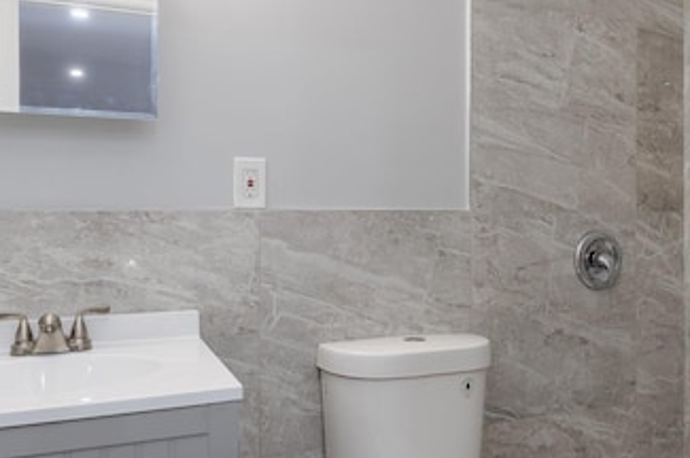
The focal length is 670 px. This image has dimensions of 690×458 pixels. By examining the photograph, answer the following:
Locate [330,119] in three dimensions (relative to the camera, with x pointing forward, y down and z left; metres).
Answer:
(1.68, -0.28, 0.04)

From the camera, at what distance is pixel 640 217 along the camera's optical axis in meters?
2.05

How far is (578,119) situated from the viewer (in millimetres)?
1949

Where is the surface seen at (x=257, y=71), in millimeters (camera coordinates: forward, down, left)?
(1610, -381, 208)

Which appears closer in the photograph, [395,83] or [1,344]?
[1,344]

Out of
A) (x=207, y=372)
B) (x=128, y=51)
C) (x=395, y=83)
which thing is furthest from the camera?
(x=395, y=83)

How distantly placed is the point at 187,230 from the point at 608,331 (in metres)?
1.27

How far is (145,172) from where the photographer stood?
60.0 inches

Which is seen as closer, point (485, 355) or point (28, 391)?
point (28, 391)

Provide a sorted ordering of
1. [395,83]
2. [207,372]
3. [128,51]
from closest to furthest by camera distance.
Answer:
[207,372], [128,51], [395,83]

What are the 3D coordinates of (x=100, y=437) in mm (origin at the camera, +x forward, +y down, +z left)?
(1050, 323, 377)

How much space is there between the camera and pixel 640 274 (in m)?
2.06

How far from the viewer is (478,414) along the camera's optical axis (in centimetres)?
162

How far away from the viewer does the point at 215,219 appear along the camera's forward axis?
5.13 feet

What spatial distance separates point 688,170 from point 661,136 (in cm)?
14

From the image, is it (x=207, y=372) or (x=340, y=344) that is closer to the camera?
(x=207, y=372)

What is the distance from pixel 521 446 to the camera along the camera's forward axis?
1880mm

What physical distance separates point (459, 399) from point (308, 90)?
2.72 ft

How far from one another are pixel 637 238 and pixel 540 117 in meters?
0.51

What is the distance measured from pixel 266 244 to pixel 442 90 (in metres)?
0.64

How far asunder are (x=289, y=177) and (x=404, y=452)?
0.70m

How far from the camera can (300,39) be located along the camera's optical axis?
1646 mm

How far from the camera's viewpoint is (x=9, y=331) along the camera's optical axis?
143 centimetres
